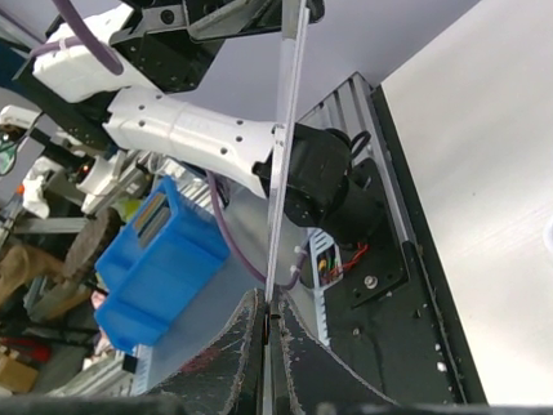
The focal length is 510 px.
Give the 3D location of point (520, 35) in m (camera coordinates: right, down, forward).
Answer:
(0.266, -0.188, 0.553)

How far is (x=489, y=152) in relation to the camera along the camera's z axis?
498mm

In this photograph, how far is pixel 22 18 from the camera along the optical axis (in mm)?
706

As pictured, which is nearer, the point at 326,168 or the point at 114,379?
the point at 326,168

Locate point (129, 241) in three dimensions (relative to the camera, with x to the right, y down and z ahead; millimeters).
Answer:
(-243, 57, 836)

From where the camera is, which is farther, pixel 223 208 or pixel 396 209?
pixel 223 208

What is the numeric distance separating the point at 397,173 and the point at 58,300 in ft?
10.25

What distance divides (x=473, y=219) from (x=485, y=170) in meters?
0.06

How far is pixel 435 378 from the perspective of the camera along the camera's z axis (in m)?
0.41

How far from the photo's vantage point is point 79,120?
54.3cm

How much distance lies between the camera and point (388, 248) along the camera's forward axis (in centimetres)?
51.9

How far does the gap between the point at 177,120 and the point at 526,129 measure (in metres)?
0.34

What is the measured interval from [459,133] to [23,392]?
3926mm

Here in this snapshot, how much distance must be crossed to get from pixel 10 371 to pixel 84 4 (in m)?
3.72

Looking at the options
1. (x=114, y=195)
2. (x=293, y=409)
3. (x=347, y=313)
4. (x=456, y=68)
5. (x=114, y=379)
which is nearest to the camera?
(x=293, y=409)

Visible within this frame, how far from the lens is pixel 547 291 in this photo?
37.8 centimetres

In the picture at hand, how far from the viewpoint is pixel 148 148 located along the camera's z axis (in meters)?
0.56

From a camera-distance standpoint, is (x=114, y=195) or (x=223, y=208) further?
(x=114, y=195)

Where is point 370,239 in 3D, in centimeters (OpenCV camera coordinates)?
(10.2, 3.5, 54.6)

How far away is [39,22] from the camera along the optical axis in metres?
0.71

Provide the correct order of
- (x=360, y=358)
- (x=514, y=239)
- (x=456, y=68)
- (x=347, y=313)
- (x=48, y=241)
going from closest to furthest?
(x=514, y=239), (x=360, y=358), (x=347, y=313), (x=456, y=68), (x=48, y=241)

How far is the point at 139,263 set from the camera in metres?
0.72

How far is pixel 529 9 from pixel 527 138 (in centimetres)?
18.8
